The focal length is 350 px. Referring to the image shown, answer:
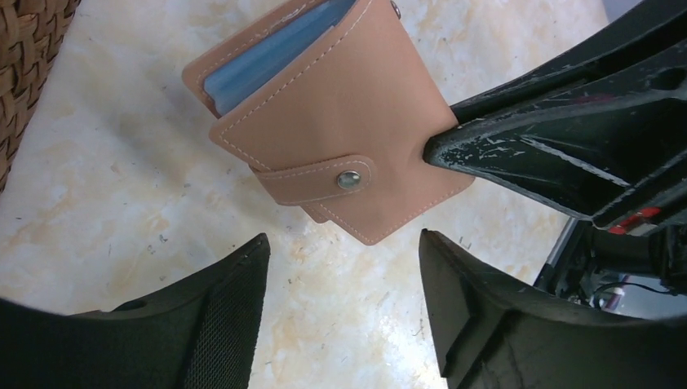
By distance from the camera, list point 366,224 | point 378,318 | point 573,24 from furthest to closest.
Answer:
1. point 573,24
2. point 378,318
3. point 366,224

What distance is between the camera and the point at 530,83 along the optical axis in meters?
0.136

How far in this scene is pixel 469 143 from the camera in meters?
0.140

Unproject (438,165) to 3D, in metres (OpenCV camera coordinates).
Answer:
(0.041, -0.012, 0.150)

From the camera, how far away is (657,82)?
0.111 meters

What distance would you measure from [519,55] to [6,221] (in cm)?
39.7

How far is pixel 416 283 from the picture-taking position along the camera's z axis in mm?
263

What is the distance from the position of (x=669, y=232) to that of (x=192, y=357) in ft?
1.414

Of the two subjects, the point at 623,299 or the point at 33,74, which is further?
the point at 623,299

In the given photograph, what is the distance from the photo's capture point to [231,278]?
0.096 m

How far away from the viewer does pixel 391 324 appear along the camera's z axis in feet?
0.818

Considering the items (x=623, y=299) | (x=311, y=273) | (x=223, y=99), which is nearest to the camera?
(x=223, y=99)

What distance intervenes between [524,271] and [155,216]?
0.323 m

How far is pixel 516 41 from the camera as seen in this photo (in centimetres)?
34.0

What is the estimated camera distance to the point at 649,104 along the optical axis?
0.404 ft

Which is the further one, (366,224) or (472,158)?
(366,224)

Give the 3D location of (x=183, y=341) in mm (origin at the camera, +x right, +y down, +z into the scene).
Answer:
(-31, 28, 68)

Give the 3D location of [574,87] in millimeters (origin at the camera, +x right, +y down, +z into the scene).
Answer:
(85, -39, 126)

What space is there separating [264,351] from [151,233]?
9.0cm

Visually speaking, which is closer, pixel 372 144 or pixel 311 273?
pixel 372 144

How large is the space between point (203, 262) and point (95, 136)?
77 millimetres

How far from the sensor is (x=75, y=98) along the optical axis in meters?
0.155

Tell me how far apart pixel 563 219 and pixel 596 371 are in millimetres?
393
